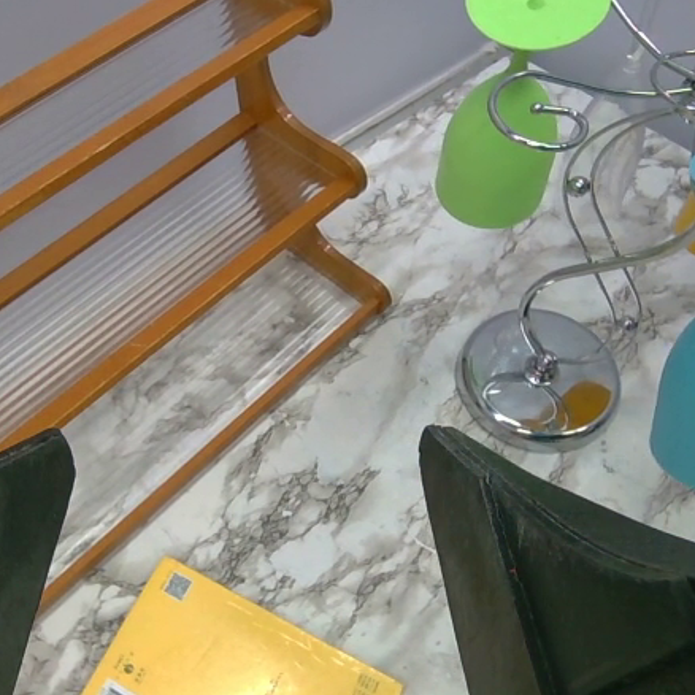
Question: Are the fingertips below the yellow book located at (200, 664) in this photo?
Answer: No.

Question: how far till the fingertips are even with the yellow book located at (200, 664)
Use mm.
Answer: Around 48 mm.

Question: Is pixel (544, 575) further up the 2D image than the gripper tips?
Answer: No.

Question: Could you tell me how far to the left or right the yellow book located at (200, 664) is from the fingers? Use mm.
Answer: 50 mm left.

